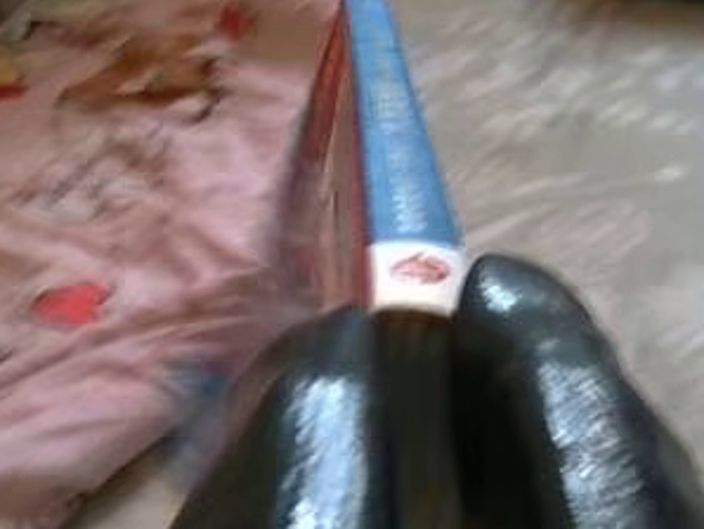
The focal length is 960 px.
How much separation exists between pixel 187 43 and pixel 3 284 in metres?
0.424

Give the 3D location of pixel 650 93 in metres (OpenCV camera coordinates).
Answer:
(0.270, -0.154, 0.861)

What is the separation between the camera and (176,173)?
0.880 meters

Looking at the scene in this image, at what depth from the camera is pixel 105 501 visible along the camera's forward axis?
1.922 ft

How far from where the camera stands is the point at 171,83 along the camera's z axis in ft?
3.398

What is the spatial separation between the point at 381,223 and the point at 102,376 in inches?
21.69

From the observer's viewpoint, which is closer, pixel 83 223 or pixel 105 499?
pixel 105 499

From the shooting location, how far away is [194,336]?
0.650m

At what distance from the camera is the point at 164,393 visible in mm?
618

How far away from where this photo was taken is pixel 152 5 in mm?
1218

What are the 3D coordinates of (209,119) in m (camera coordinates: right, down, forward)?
(-0.144, -0.143, 0.962)

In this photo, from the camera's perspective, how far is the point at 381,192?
0.376 ft

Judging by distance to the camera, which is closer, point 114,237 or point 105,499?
point 105,499

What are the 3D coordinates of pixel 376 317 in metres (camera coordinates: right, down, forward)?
(0.002, 0.005, 0.089)

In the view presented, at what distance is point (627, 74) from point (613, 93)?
36mm

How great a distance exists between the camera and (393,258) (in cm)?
9.9

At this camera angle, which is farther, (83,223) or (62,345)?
(83,223)

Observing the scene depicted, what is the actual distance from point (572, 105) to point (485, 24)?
219mm

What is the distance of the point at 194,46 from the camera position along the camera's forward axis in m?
1.092

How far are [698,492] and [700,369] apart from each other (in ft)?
1.820

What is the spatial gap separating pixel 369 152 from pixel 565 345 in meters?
0.058
